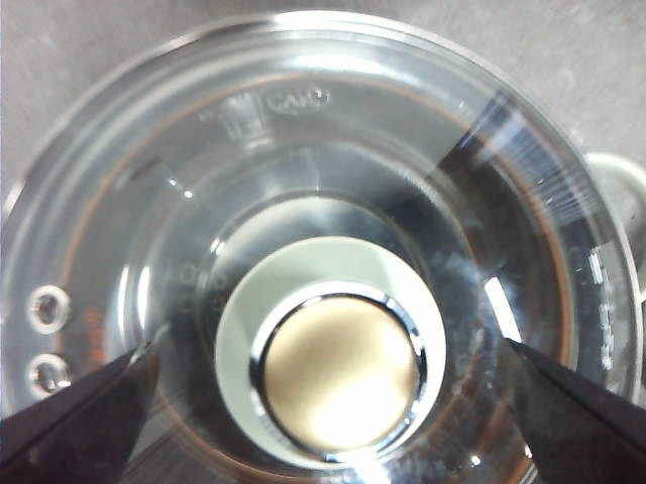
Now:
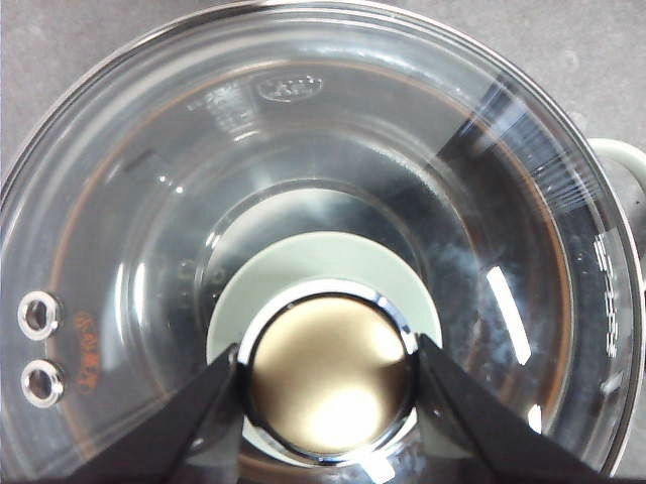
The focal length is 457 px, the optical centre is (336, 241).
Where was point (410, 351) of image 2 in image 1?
[418, 352]
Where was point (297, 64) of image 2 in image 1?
[305, 78]
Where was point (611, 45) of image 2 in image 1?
[607, 65]
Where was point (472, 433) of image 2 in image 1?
on the gripper
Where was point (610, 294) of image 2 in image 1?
[606, 307]
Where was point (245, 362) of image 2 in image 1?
[257, 360]
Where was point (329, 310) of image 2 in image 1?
[339, 310]
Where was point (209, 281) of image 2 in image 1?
[212, 287]
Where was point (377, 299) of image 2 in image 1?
[385, 301]
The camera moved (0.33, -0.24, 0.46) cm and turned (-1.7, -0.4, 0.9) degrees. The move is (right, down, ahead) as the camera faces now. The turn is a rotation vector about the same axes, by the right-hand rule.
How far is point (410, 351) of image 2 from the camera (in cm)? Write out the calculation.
Match in image 1: (418, 352)
Lens distortion: small
Without the rotation = (418, 352) rotated by (1.7, 0.4, -0.9) degrees = (422, 337)
Shift in y = 337 - 351 = -14 px
Pixels from centre = 337 - 241 = 96 px
Depth = (focal length · move down - pixels from centre · move ahead) / shift = (457 · (-0.24) - 96 · 0.46) / (-14) = (-109.68 - 44.16) / (-14) = -153.84 / (-14) = 11.0 cm
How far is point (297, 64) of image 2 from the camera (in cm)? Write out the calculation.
Match in image 1: (305, 78)
Lens distortion: small
Without the rotation = (305, 78) rotated by (1.7, 0.4, -0.9) degrees = (305, 63)
Shift in x = 305 - 297 = 8 px, too small to triangulate
Estimated depth ≈ 17.7 cm
